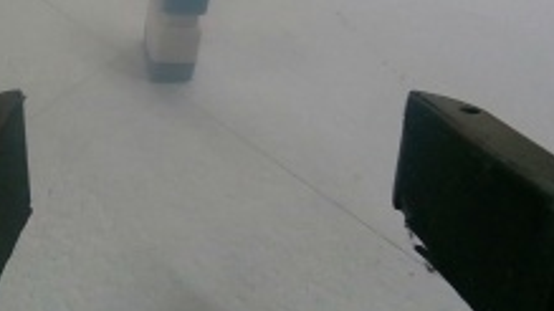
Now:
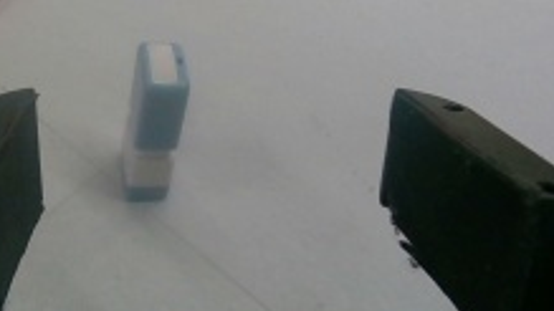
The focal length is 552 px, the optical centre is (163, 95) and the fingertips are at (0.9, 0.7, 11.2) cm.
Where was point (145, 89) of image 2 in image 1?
out of view
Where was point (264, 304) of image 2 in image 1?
[297, 175]
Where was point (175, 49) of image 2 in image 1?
out of view
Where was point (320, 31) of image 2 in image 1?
out of view
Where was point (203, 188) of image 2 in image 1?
[230, 72]
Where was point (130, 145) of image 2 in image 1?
[155, 15]
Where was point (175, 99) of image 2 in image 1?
out of view
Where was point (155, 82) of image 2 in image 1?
out of view
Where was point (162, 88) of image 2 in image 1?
out of view
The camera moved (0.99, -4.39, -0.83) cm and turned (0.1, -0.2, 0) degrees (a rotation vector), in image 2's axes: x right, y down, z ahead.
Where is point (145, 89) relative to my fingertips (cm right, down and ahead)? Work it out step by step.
In image 1: out of view, so can't triangulate
Depth ≈ 16.7 cm
Right of the camera = (x - centre x) × depth / focal length = (145 - 163) × 16.7 / 552 = -0.5 cm
Down from the camera = (y - centre y) × depth / focal length = (89 - 95) × 16.7 / 552 = -0.2 cm
From the fingertips = (right, down, depth) - fingertips = (-0.5, -0.2, 16.7) - (0.9, 0.7, 11.2) = (-1.4, -0.9, 5.5) cm
If I closed now, would that point be between the fingertips? no
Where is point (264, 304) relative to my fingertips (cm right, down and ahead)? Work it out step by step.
In image 1: (297, 175)
Lens distortion: small
Without the rotation = (297, 175) rotated by (-0.1, 0.2, 0) degrees = (299, 176)
Shift in y = 176 - 304 = -128 px
Pixels from centre = 176 - 95 = 81 px
Depth = (focal length × move down - pixels from centre × move ahead) / shift = (552 × (-4.39) - 81 × (-0.83)) / (-128) = (-2423.28 - (-67.23)) / (-128) = -2356.05 / (-128) = 18.4 cm
Right of the camera = (x - centre x) × depth / focal length = (264 - 163) × 18.4 / 552 = 3.4 cm
Down from the camera = (y - centre y) × depth / focal length = (304 - 95) × 18.4 / 552 = 7.0 cm
From the fingertips = (right, down, depth) - fingertips = (3.4, 7.0, 18.4) - (0.9, 0.7, 11.2) = (2.5, 6.3, 7.2) cm
If I closed now, would that point be between the fingertips? no
